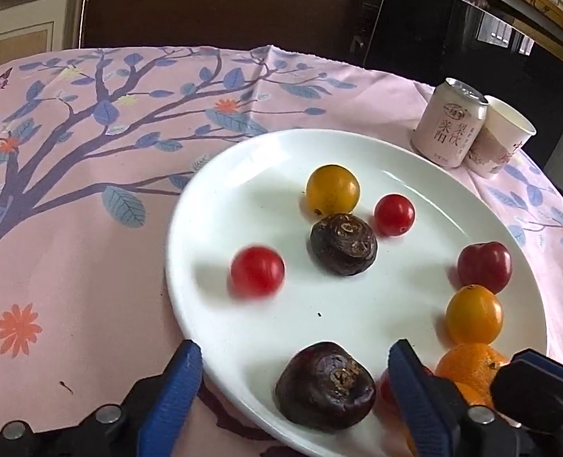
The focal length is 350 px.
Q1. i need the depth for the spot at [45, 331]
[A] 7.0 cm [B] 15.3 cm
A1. B

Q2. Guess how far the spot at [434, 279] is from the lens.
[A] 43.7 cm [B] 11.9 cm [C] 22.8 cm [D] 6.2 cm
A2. C

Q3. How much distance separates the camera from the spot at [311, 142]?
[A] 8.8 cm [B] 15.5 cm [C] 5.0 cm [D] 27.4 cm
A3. D

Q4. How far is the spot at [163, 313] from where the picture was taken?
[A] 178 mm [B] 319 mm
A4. A

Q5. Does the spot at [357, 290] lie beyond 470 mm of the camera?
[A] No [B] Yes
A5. A

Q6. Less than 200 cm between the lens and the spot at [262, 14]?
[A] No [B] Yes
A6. B

